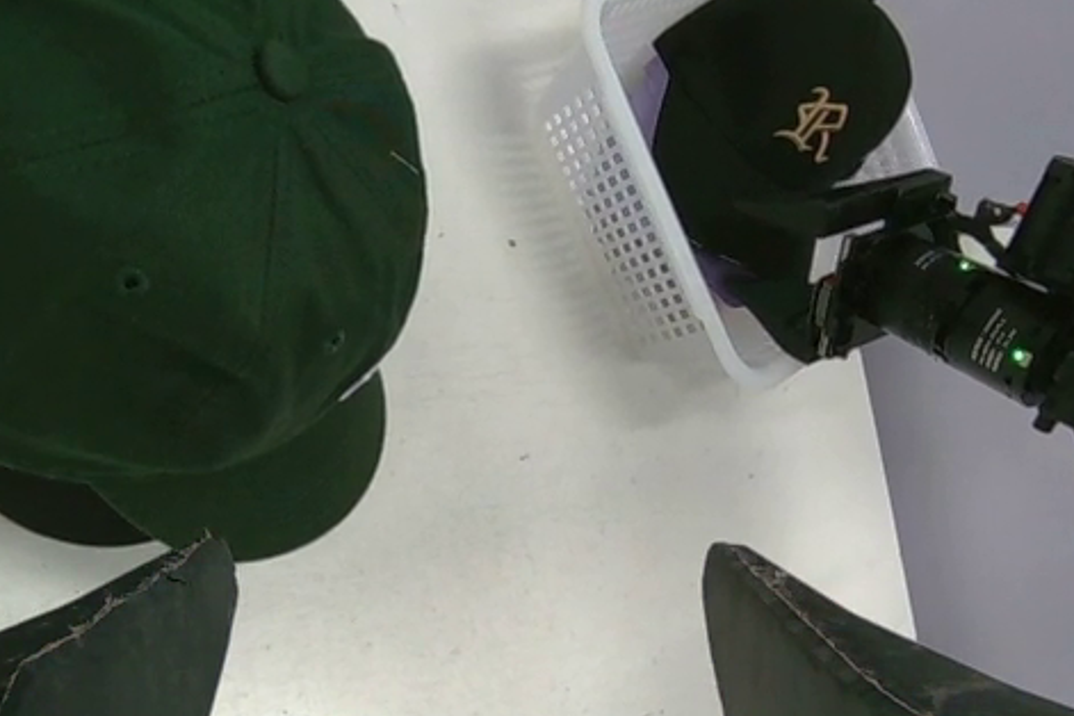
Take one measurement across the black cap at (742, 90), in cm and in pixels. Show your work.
Physical size ≈ 16.5 cm
Edge pixels: (658, 39), (860, 163)
Apparent size = √((860 − 658)² + (163 − 39)²) = 237 px
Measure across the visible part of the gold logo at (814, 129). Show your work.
Physical size ≈ 3.8 cm
Edge pixels: (799, 148), (837, 102)
Apparent size = √((837 − 799)² + (148 − 102)²) = 60 px
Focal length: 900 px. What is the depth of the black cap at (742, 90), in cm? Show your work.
Distance = focal length × physical size / apparent size = 900 × 16.5 / 237 = 62.7 cm
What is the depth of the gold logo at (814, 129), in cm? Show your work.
Distance = focal length × physical size / apparent size = 900 × 3.8 / 60 = 57.0 cm
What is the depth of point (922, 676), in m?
0.089
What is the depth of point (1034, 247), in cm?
45.7
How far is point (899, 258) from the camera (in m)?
0.516
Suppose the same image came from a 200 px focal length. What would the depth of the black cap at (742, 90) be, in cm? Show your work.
Distance = focal length × physical size / apparent size = 200 × 16.5 / 237 = 13.9 cm
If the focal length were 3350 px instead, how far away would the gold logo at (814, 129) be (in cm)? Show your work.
Distance = focal length × physical size / apparent size = 3350 × 3.8 / 60 = 212.2 cm
